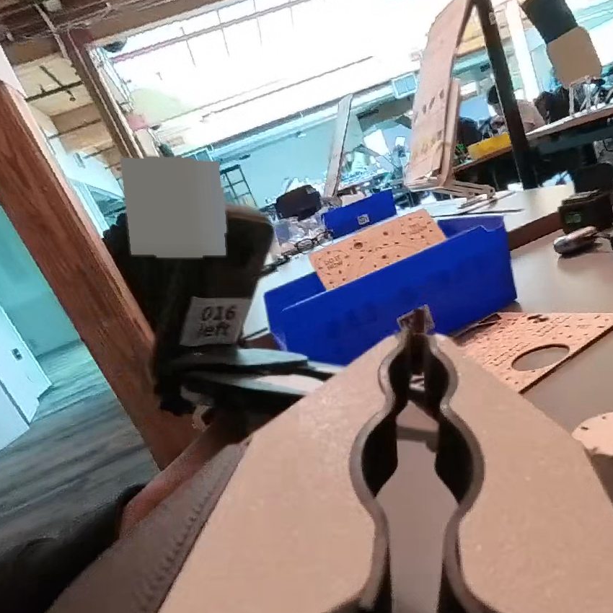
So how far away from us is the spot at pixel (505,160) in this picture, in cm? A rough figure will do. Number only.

454

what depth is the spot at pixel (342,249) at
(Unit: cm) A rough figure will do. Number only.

84

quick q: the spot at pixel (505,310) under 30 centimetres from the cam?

No.

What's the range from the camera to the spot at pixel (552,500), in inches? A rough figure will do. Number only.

3

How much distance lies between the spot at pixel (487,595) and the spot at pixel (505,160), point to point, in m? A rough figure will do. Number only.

4.90

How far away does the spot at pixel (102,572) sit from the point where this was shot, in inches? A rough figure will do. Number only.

3

